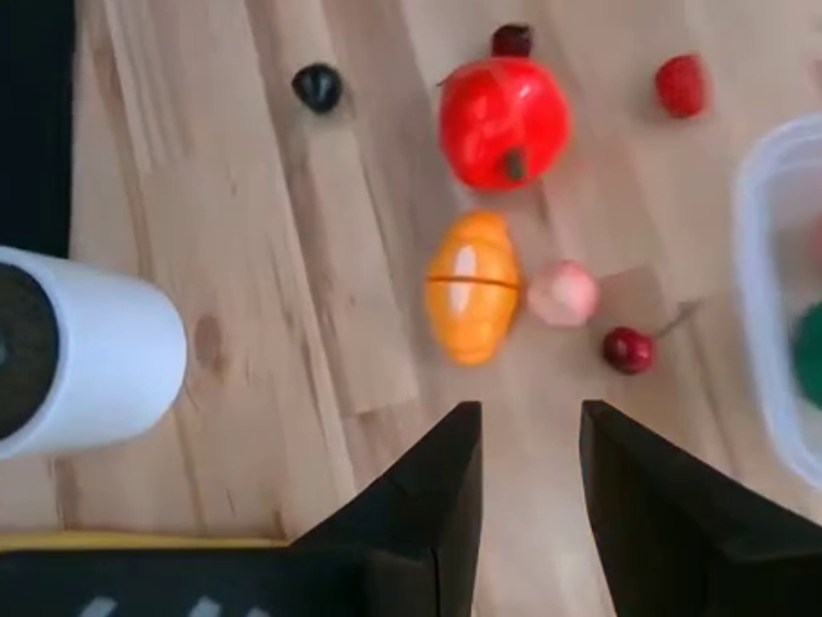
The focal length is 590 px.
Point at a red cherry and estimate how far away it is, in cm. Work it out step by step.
Position in the image: (628, 348)
Edges: (603, 349), (653, 349)
Span in the image = 653 - 603 = 50 px
Actual span ≈ 2.2 cm
Distance = focal length · actual span / span in the image = 590 · 2.2 / 50 = 26.0 cm
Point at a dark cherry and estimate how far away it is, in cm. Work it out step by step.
Position in the image: (317, 81)
Edges: (303, 70), (336, 103)
Span in the image = √((336 - 303)² + (103 - 70)²) = 47 px
Actual span ≈ 2.3 cm
Distance = focal length · actual span / span in the image = 590 · 2.3 / 47 = 28.9 cm
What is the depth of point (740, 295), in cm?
26.7
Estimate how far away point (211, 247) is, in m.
0.322
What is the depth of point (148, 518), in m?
0.315
